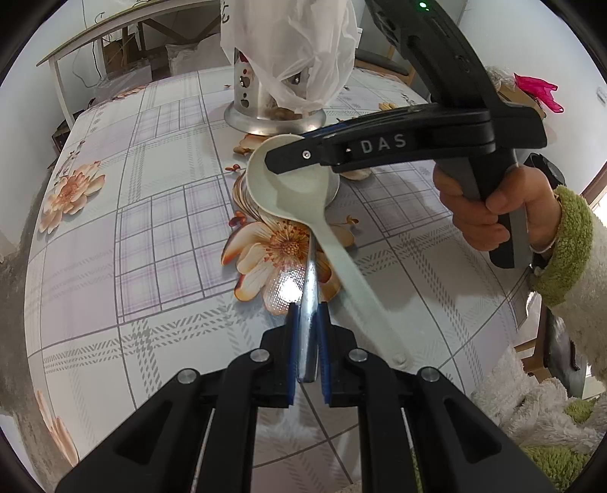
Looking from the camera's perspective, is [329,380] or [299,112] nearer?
[329,380]

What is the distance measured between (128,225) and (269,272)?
0.387 feet

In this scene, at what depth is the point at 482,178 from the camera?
9.8 cm

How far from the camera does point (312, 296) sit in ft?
0.422

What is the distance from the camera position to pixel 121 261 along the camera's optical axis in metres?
0.126

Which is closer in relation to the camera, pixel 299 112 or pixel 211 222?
pixel 211 222

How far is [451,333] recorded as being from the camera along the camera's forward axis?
13.3cm

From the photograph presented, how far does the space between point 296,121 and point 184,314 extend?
0.669ft

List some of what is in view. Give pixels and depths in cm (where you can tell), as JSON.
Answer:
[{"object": "steel utensil holder", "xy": [247, 99], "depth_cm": 18.7}, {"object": "metal spoon", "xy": [309, 303], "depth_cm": 12.6}, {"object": "cream plastic spoon", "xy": [292, 190], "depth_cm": 15.1}, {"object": "white plastic bag", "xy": [296, 46]}, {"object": "floral tablecloth", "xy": [159, 228], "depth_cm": 14.4}]

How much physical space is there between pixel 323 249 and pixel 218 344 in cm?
8.7

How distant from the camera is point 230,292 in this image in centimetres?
13.0

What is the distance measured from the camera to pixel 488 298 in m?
0.152

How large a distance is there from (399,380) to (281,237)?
0.369 feet

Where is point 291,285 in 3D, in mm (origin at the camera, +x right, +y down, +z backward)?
(-7, 18, -137)

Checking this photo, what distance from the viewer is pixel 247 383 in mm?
62

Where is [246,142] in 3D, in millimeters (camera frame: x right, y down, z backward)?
(-55, -109, -201)

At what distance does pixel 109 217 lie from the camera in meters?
0.141

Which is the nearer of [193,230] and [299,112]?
[193,230]
